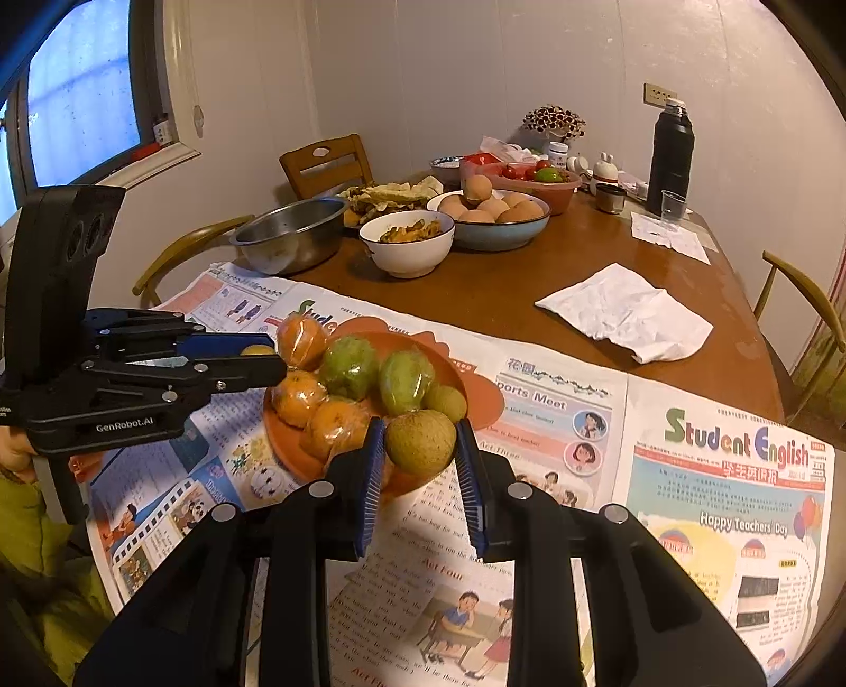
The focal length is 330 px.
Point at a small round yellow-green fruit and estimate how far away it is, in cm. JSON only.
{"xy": [444, 399], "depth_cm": 19.0}
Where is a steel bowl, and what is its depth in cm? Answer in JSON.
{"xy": [301, 234], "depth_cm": 37.4}
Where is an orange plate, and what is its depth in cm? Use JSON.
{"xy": [486, 404], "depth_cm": 20.0}
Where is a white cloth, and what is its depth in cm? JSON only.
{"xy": [618, 306], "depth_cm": 30.2}
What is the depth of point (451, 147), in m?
1.034
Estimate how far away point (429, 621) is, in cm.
12.3
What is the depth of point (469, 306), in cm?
32.9
